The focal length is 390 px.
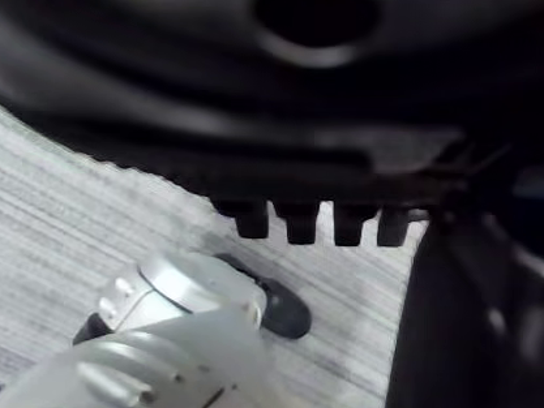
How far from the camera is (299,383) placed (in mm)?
603

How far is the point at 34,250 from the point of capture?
0.575 metres

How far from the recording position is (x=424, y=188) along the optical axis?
6.3cm

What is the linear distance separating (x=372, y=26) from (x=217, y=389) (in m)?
0.125

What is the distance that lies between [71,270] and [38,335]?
10.0 cm

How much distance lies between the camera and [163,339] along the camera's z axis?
0.487 feet

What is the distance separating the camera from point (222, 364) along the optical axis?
0.182m

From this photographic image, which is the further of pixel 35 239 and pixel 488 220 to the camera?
pixel 35 239

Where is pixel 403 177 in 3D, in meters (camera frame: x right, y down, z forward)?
(0.021, -0.004, 0.062)

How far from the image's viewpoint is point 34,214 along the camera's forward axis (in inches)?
22.70

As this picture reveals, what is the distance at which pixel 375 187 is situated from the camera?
67 mm

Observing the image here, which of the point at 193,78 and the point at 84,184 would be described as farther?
the point at 84,184

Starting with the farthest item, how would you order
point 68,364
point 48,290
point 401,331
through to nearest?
1. point 48,290
2. point 68,364
3. point 401,331

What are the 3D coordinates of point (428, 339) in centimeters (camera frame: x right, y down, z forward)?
(2.5, 2.2, 5.8)

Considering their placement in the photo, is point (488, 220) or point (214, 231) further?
point (214, 231)

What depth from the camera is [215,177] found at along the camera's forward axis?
3.00 inches

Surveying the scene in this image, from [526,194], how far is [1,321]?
0.671m

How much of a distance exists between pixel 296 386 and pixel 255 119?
0.628 metres

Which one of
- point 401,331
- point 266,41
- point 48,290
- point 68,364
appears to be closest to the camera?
point 266,41

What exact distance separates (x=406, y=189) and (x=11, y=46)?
5.6cm

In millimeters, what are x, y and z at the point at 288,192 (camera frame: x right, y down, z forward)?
(3, -2, 79)

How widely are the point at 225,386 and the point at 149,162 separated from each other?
104mm

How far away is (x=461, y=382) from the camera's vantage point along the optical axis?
0.167 feet
